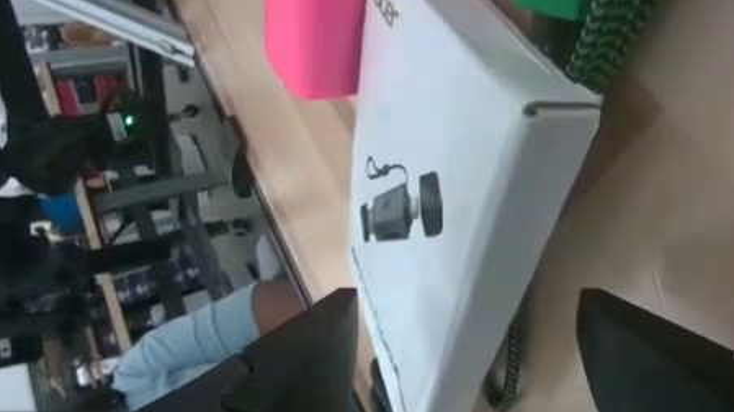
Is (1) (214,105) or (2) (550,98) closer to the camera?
(2) (550,98)

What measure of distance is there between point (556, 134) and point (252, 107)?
10.18 inches

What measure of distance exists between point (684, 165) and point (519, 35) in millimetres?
39

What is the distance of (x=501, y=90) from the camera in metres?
0.082

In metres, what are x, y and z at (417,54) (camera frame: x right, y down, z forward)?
(0.011, -0.032, 0.112)

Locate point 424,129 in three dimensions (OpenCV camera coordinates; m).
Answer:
(0.012, -0.016, 0.112)

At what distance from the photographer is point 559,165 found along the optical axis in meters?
0.084

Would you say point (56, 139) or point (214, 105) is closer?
point (214, 105)

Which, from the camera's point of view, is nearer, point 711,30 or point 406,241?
point 711,30

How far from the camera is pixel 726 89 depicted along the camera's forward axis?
0.269 ft

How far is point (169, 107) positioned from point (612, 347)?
0.547 m

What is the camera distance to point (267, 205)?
34.3 centimetres

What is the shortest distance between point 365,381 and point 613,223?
0.191 m

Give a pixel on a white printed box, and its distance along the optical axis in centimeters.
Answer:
(450,213), 10.4 centimeters

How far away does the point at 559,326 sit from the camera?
13.2cm

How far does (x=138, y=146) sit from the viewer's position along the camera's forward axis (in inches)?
24.32

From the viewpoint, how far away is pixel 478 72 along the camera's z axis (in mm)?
88

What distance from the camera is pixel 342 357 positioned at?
90mm
